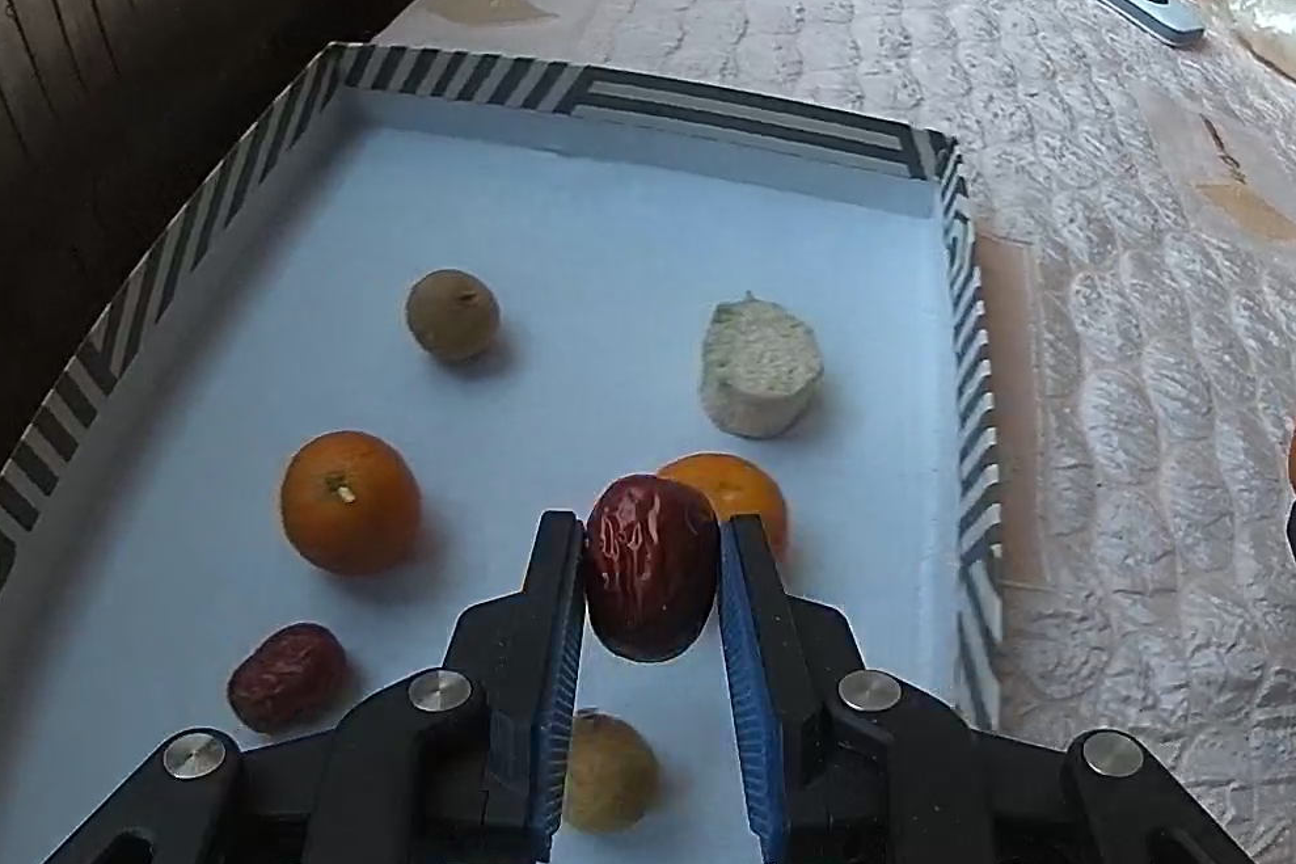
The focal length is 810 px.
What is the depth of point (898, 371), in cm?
22.7
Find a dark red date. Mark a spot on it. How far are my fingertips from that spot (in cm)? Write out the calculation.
Where the fingertips would meet: at (643, 561), depth ~ 13.1 cm
Dark red date: at (653, 536), depth ~ 11.4 cm
Ahead = object depth - fingertip depth = 11.4 - 13.1 = -1.7 cm
Right of the fingertips ~ 0.1 cm
Down from the fingertips ~ -0.8 cm
Straight-line distance = sqrt(ahead**2 + right**2 + down**2) = sqrt((-1.7)**2 + 0.1**2 + (-0.8)**2) = 1.9 cm
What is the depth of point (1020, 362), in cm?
23.4
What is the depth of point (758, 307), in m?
0.211
